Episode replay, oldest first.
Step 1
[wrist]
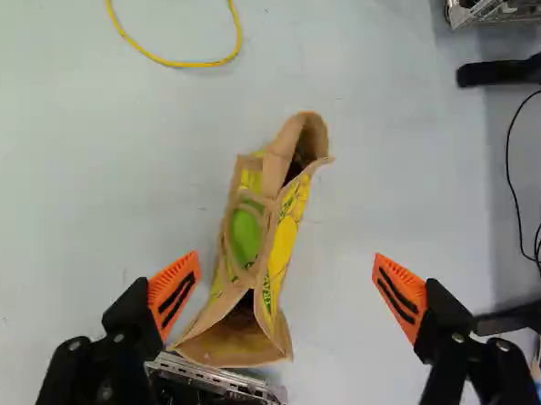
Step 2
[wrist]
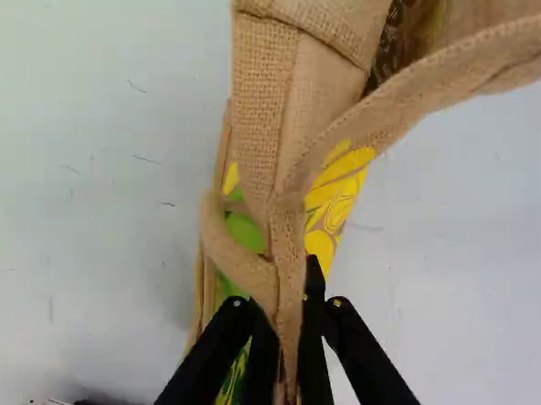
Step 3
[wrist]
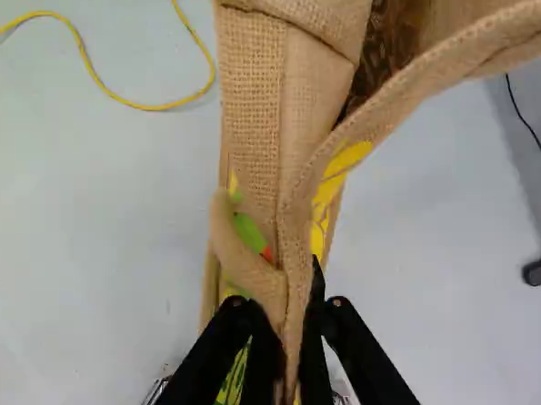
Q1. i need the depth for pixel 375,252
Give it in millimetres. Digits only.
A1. 678

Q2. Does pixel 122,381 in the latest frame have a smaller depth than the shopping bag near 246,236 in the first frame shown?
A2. no

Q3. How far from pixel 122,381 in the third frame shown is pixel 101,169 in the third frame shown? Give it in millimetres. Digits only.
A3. 690

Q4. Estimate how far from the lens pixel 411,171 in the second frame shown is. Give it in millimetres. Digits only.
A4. 348

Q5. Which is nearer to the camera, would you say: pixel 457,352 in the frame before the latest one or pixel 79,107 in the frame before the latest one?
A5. pixel 79,107 in the frame before the latest one

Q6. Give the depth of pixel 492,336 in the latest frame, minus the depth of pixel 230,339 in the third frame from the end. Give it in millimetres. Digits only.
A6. 278

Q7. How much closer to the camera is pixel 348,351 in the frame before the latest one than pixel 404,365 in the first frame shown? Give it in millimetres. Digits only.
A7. 627

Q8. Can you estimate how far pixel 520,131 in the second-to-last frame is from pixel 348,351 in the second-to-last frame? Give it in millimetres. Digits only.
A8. 491

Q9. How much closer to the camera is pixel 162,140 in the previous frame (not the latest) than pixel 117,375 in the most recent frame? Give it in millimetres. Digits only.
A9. 364

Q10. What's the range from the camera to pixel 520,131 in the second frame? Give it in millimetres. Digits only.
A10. 334

